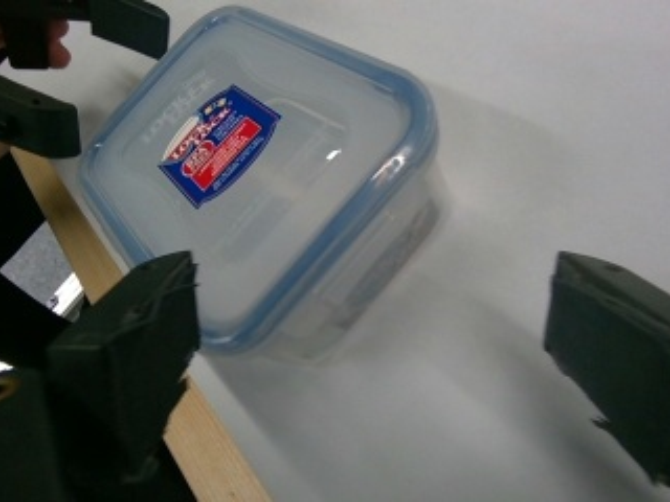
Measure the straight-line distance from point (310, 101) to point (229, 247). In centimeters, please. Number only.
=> 4.8
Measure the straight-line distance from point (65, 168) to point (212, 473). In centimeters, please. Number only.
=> 21.2
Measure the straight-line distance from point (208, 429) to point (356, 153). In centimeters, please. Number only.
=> 11.3
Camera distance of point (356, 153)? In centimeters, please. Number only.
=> 11.5
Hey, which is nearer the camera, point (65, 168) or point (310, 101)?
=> point (310, 101)
